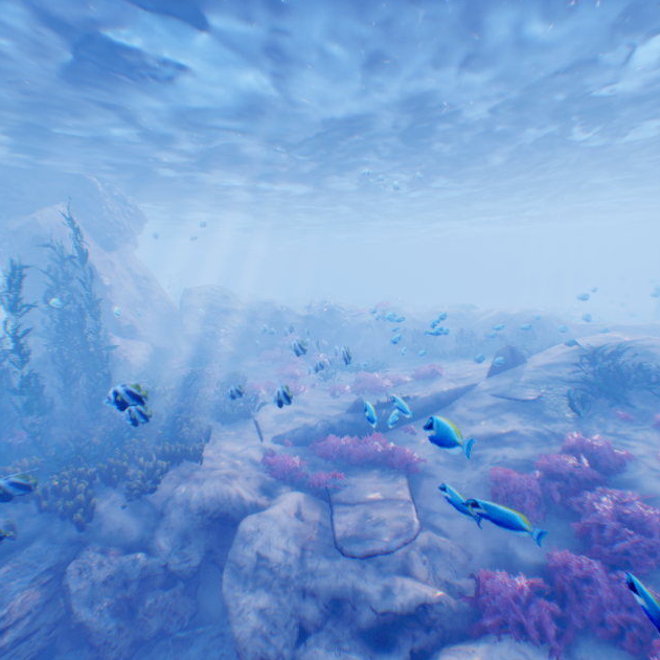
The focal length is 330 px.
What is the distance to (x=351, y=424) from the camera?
12418 mm

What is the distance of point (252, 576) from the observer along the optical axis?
7.32m

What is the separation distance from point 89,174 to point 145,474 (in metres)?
20.1

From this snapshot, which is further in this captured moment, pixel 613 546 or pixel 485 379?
pixel 485 379

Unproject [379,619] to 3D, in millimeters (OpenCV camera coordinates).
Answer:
(963, 5666, 6563)

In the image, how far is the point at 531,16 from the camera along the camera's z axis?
905 centimetres

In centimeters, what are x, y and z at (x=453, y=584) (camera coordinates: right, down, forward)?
(263, 541, 714)

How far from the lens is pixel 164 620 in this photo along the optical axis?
7.77 meters

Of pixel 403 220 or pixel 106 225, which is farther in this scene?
pixel 403 220

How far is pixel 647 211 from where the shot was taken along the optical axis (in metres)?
46.1

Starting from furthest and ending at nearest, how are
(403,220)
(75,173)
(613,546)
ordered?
(403,220) → (75,173) → (613,546)

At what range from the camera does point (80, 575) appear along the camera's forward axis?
720 cm

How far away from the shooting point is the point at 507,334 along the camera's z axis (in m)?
20.3

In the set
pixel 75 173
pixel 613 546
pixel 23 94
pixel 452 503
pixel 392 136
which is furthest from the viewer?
pixel 75 173

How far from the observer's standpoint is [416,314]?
2531 cm

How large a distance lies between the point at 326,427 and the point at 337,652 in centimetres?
664

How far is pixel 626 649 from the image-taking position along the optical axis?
17.2 feet

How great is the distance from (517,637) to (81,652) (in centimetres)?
904

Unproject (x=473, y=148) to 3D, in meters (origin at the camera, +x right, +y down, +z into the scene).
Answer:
(8.10, -10.27, 18.82)

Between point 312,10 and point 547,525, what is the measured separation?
13.7 metres

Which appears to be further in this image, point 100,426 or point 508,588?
point 100,426

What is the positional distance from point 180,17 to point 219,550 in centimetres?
1376

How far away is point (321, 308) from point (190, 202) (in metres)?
15.1
